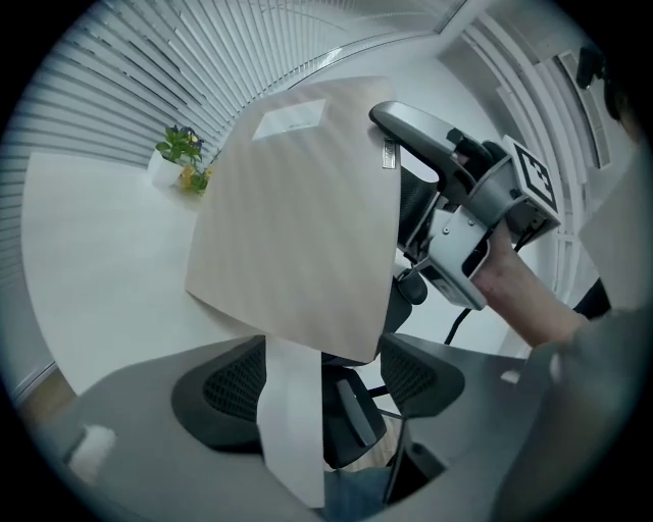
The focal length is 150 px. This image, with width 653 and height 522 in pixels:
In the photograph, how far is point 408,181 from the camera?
14.9 centimetres

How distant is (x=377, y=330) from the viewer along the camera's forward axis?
0.319 ft

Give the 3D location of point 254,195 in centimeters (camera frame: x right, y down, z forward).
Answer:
(-7.7, -6.9, 14.9)

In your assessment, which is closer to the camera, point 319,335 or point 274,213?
point 319,335

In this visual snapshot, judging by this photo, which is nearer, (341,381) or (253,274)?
(253,274)

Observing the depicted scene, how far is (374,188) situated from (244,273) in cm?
14.2

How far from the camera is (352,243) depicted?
10.8cm

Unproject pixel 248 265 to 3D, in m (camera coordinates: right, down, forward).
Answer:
(-0.078, 0.006, 0.143)

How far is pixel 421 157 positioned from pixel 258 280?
0.18 metres

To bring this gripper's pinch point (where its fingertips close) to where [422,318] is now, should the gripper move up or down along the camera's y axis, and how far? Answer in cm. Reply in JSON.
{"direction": "down", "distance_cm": 32.7}

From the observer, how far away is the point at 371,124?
11.1 cm

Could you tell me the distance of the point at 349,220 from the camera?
0.361 feet

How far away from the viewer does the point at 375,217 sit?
10.3 centimetres

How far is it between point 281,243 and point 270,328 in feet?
0.26

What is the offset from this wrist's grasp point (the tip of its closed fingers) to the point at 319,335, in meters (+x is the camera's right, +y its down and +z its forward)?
(-0.013, 0.005, 0.000)

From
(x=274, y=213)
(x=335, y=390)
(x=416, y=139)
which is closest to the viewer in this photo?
(x=416, y=139)

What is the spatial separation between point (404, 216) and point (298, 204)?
0.11 meters

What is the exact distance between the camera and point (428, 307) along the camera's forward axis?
855 mm

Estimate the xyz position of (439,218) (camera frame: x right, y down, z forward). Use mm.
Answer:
(84, -31, 98)

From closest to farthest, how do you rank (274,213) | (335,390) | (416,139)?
1. (416,139)
2. (274,213)
3. (335,390)

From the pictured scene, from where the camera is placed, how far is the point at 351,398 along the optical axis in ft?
1.25

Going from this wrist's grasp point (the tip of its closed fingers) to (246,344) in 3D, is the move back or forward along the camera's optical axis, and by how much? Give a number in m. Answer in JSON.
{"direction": "back", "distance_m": 0.040}

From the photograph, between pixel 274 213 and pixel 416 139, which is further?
pixel 274 213

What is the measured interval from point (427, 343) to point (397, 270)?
835 millimetres

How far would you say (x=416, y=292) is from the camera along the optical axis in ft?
2.60

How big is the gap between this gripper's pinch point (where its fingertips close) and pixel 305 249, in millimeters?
67

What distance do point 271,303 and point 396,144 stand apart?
0.17 m
